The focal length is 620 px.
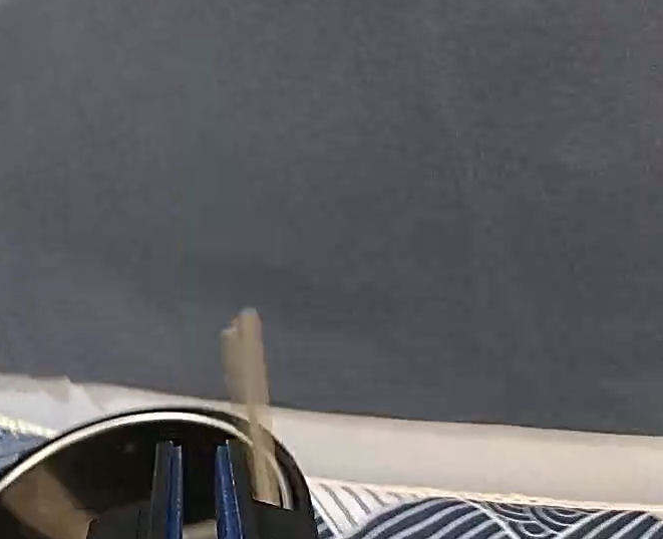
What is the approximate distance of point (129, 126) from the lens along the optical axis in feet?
1.070

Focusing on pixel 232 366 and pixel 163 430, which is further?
pixel 232 366

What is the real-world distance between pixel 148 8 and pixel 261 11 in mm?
62

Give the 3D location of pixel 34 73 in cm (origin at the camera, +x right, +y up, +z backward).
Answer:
(-17.2, 12.1, -32.7)

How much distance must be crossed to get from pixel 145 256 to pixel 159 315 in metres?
0.046

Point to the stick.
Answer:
[250,383]

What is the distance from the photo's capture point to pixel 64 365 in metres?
0.472

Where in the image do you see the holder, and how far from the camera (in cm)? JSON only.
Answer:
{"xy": [22, 533], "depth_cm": 16.0}

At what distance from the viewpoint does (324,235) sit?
1.059 ft

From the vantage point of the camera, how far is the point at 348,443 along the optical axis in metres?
0.379

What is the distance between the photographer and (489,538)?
0.956 feet

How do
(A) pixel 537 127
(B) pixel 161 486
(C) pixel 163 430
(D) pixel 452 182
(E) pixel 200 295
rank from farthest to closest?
(E) pixel 200 295
(D) pixel 452 182
(A) pixel 537 127
(C) pixel 163 430
(B) pixel 161 486

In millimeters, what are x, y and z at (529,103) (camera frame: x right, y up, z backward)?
(88, 71, -253)

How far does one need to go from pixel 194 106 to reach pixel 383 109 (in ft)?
0.328

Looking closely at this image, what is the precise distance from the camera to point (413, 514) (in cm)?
31.6

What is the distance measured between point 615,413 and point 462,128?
178mm

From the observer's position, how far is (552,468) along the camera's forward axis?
0.331m

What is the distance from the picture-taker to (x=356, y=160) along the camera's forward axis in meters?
0.294

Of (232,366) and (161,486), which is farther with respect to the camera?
(232,366)
